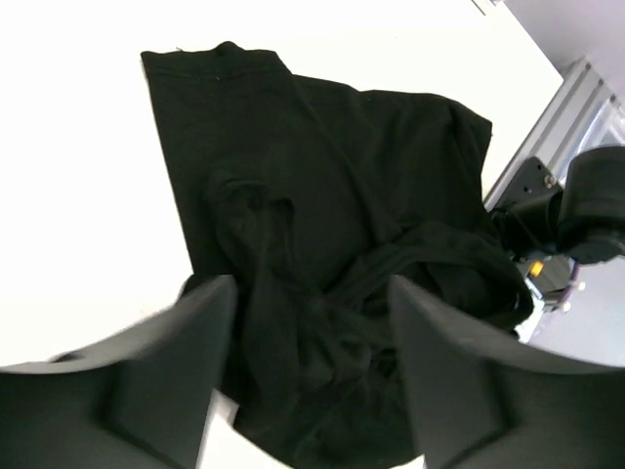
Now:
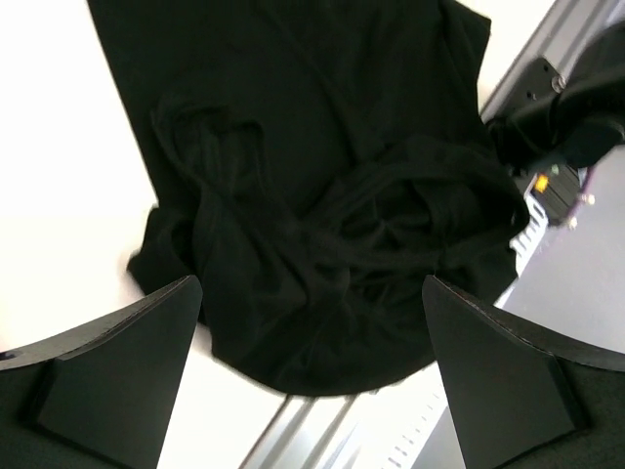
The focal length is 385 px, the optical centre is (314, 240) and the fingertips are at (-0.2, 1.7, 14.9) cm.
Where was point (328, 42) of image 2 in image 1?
[355, 134]
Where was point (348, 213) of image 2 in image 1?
[369, 291]
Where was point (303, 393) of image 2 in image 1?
out of view
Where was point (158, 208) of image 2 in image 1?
[196, 275]
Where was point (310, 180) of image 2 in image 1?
[333, 257]
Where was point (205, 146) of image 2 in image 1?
[245, 219]
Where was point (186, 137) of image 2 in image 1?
[229, 210]
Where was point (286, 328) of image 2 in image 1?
[307, 402]
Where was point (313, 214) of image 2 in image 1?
[337, 289]
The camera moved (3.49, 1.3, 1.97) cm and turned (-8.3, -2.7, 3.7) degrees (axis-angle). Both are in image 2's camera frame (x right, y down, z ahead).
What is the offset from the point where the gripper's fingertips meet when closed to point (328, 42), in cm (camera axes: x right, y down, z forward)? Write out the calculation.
Same point in image 1: (355, 134)
Lens distortion: small
Corrected for the turn = (355, 134) rotated by (8.3, 2.7, -3.7) degrees = (367, 67)
Shift in x = 367 − 328 = 39 px
Pixels from centre = 367 − 314 = 53 px
Depth = (focal length × move right − pixels from centre × move ahead) / shift = (385 × 3.49 − 53 × 1.97) / 39 = (1343.65 − 104.41) / 39 = 1239.24 / 39 = 31.8 cm
Right of the camera ≈ 1.2 cm
Down from the camera ≈ -16.5 cm
Offset = (right, down, depth) − fingertips = (1.2, -16.5, 31.8) − (-0.2, 1.7, 14.9) = (1.4, -18.2, 16.9) cm
If I closed now, would that point be between the fingertips? no
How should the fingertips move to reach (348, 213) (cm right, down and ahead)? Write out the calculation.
Same point in image 1: (369, 291)
Lens distortion: small
Corrected for the turn = (369, 291) rotated by (8.3, 2.7, -3.7) degrees = (389, 231)
Shift in x = 389 − 348 = 41 px
Pixels from centre = 389 − 314 = 75 px
Depth = (focal length × move right − pixels from centre × move ahead) / shift = (385 × 3.49 − 75 × 1.97) / 41 = (1343.65 − 147.75) / 41 = 1195.9 / 41 = 29.2 cm
Right of the camera = (x − centre x) × depth / focal length = (348 − 314) × 29.2 / 385 = 2.6 cm
Down from the camera = (y − centre y) × depth / focal length = (213 − 240) × 29.2 / 385 = -2.0 cm
Offset = (right, down, depth) − fingertips = (2.6, -2.0, 29.2) − (-0.2, 1.7, 14.9) = (2.8, -3.7, 14.3) cm
If I closed now, would that point be between the fingertips? no
